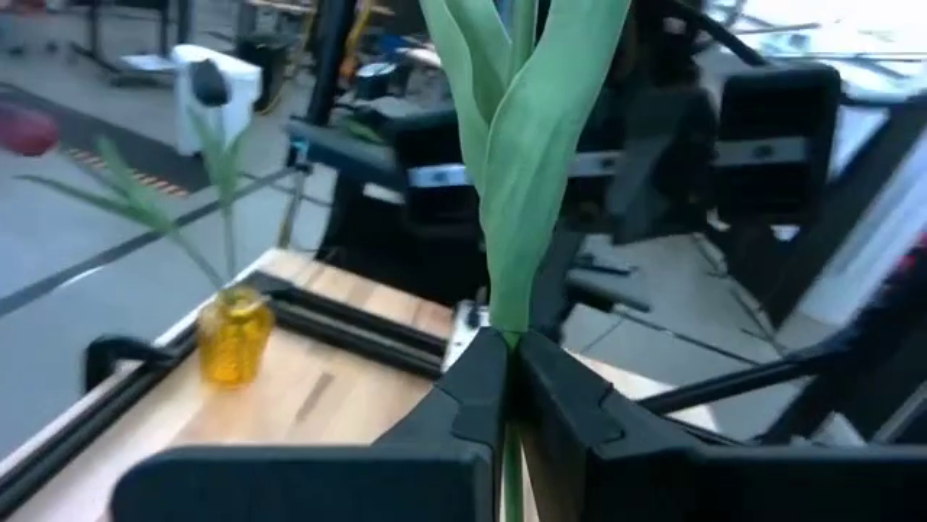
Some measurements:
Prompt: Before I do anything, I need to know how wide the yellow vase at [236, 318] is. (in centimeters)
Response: 7.0 centimeters.

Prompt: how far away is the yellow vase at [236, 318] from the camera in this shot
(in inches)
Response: 19.0 inches.

